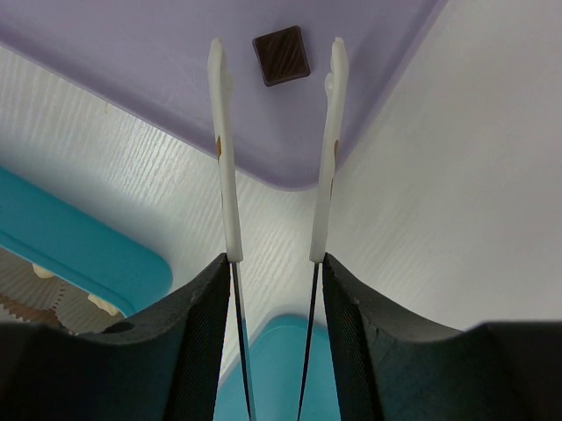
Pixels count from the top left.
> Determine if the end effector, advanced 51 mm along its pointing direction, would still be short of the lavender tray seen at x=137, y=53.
yes
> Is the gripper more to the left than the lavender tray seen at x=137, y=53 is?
no
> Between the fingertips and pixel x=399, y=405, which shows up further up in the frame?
the fingertips
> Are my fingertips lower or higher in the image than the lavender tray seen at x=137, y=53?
lower
